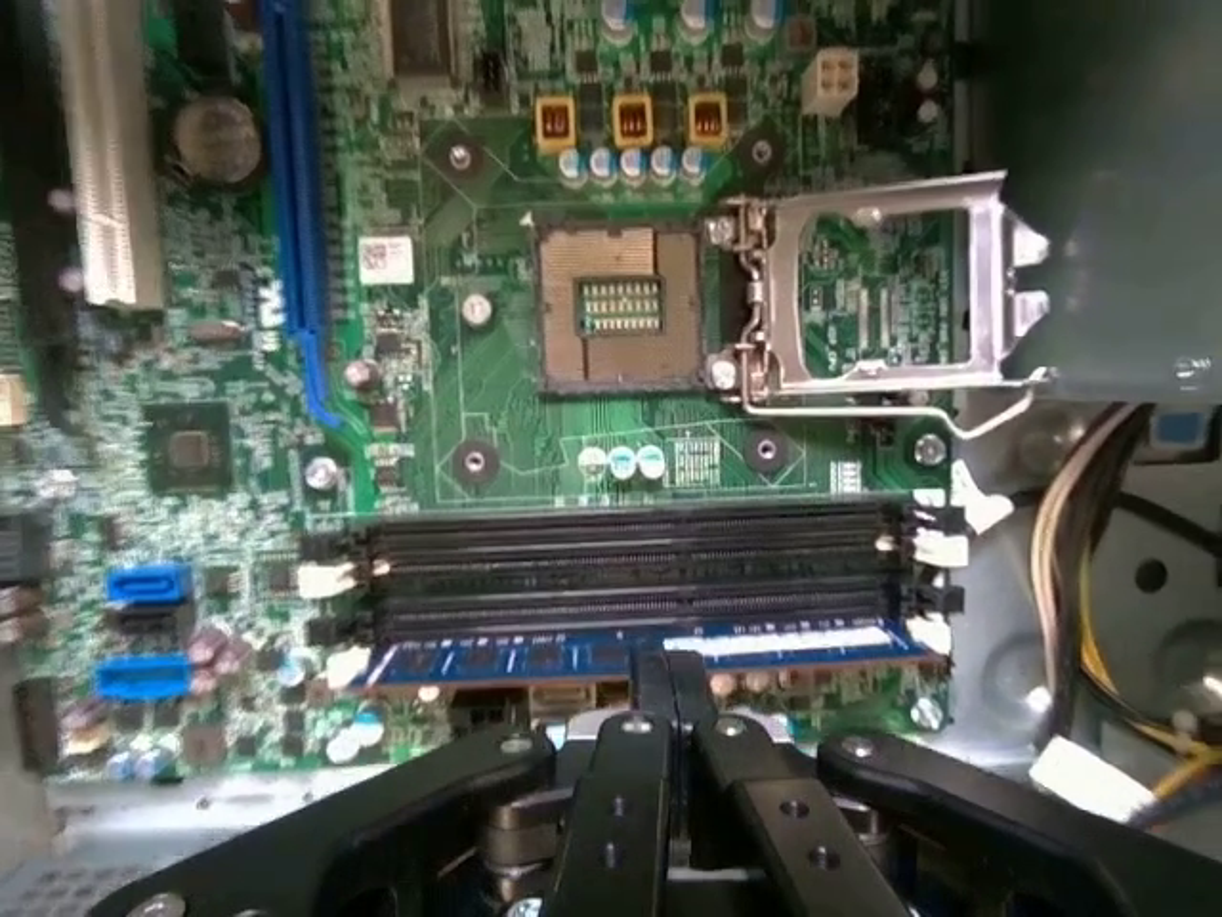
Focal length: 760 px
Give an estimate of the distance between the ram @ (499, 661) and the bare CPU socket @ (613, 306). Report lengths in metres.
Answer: 0.09 metres or so.
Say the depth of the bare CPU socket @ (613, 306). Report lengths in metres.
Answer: Close to 0.19 metres.
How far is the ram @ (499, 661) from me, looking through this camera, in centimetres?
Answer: Around 18 centimetres.
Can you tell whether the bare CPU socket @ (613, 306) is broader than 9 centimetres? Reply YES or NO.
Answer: NO
